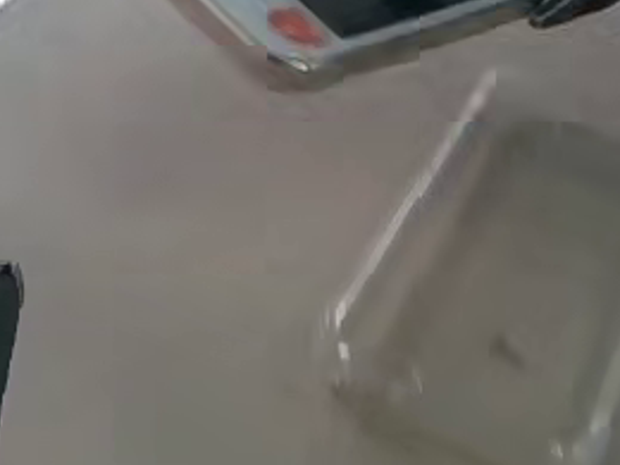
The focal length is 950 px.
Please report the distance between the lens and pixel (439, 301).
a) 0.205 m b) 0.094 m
a)
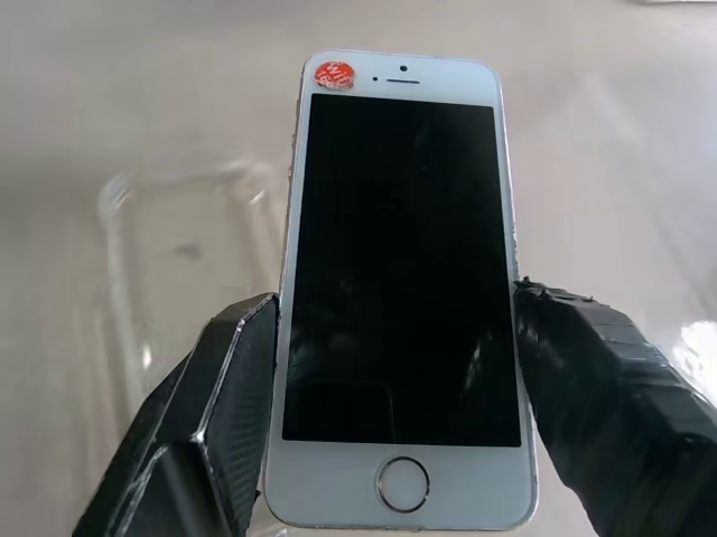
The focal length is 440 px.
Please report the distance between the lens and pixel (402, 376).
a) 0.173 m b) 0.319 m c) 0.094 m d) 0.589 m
c)
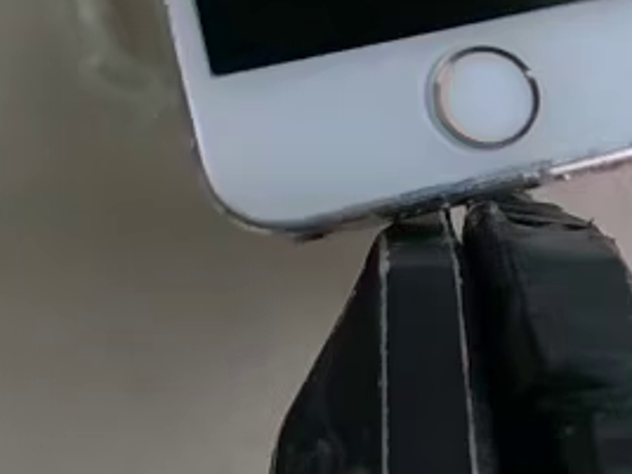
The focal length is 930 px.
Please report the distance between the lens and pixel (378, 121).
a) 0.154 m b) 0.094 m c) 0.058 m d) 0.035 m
b)
